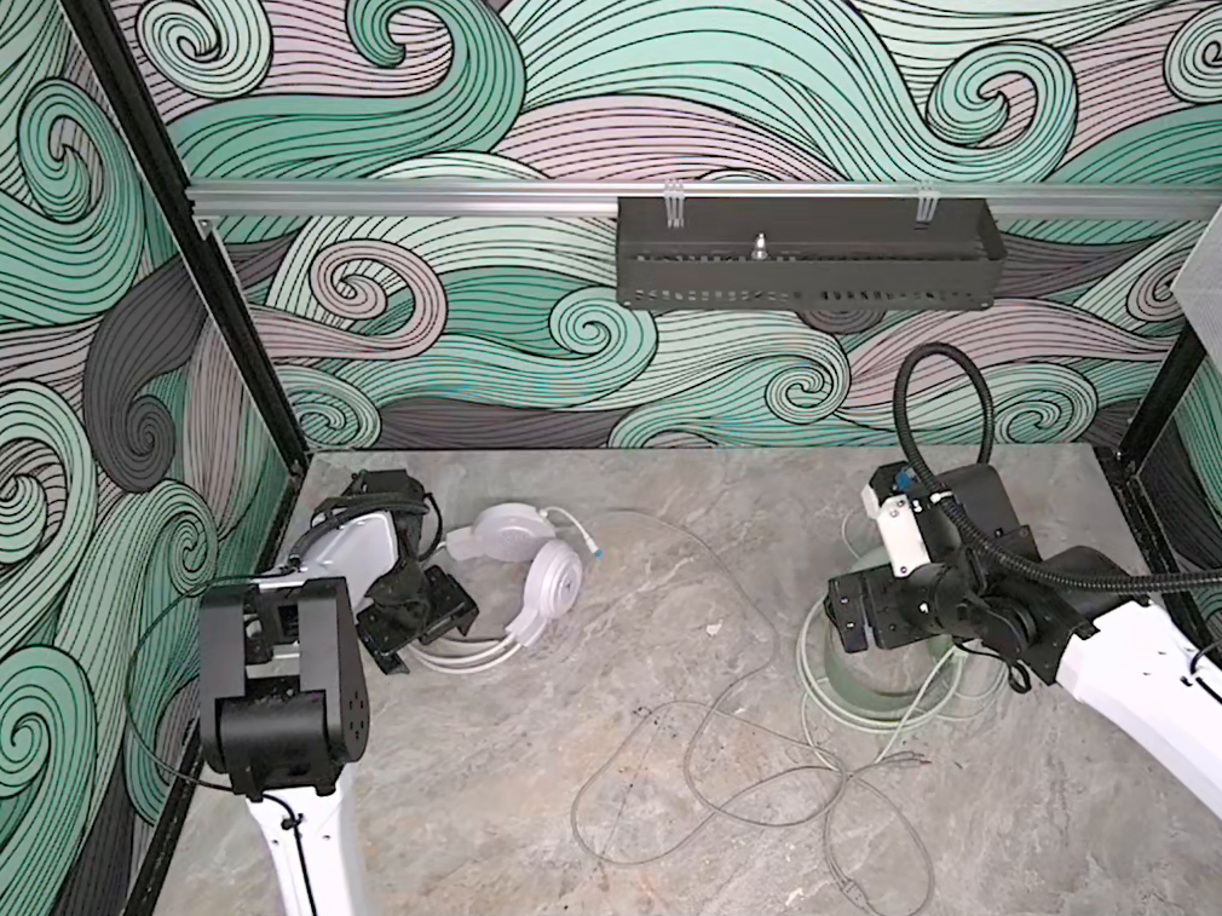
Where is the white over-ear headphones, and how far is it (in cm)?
(511, 533), 106.9 cm
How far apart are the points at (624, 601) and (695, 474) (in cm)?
23.5
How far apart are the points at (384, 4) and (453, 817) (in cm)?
80.8
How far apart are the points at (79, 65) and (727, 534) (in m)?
0.843
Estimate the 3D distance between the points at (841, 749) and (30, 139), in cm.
96.8
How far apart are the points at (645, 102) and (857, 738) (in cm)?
71.4
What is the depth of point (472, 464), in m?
1.241
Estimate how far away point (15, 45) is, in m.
0.759
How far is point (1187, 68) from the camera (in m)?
0.897
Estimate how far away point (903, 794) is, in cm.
92.3
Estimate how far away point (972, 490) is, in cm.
60.9
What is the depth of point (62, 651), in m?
0.814
